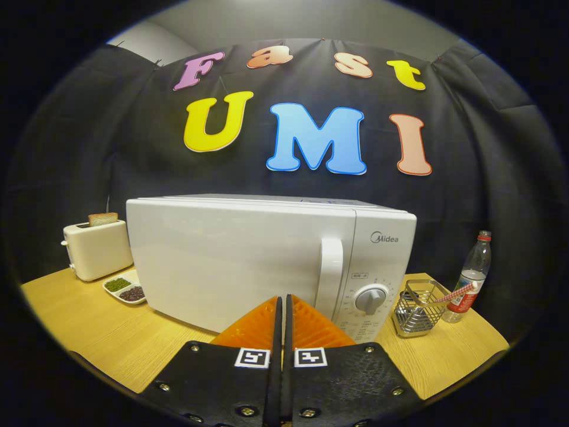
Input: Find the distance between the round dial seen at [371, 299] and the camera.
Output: 17.1 centimetres
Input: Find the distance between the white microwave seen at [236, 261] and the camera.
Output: 19.3 centimetres
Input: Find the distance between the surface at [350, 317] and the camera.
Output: 18.6 centimetres
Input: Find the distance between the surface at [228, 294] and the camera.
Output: 20.2 centimetres
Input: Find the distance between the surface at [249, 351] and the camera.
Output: 6.4 centimetres
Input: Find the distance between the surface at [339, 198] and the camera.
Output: 62.0 centimetres
